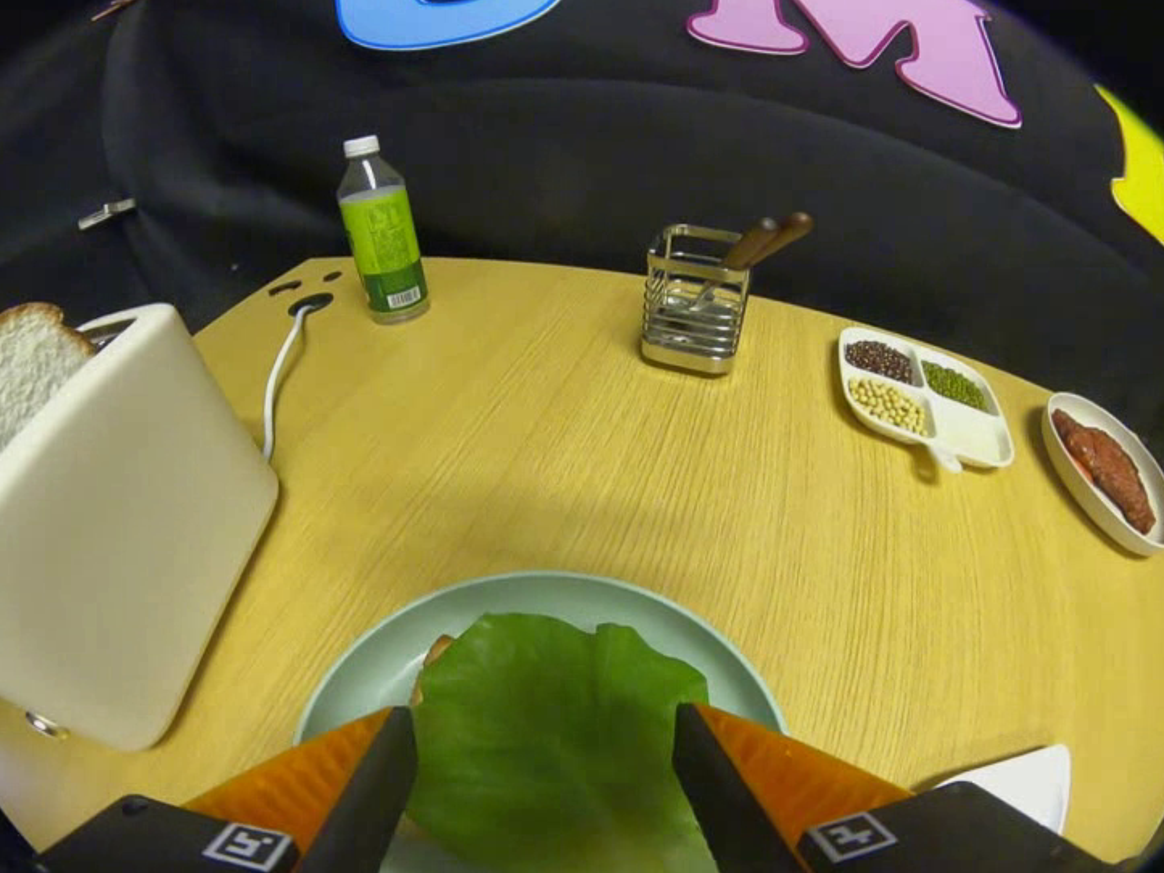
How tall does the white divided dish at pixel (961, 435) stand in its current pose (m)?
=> 0.02
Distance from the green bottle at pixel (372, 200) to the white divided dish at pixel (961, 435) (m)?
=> 0.52
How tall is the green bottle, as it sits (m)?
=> 0.20
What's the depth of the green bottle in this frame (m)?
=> 0.36
